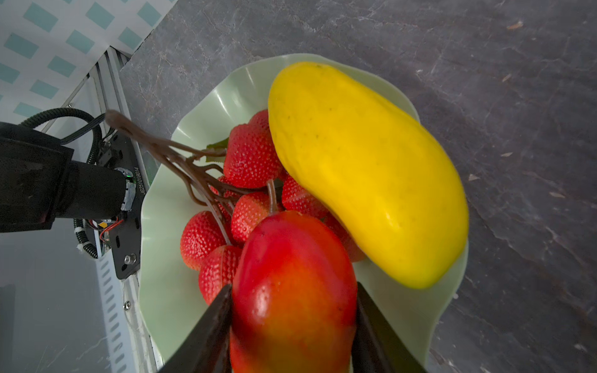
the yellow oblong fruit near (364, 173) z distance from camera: 79 millimeters
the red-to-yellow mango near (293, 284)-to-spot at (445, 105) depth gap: 94 millimeters
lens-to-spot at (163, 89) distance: 307 millimeters
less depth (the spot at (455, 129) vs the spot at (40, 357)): the spot at (455, 129)
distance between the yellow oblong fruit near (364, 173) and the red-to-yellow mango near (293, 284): 44 millimeters
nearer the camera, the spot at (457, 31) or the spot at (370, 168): the spot at (370, 168)
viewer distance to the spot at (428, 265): 74 millimeters
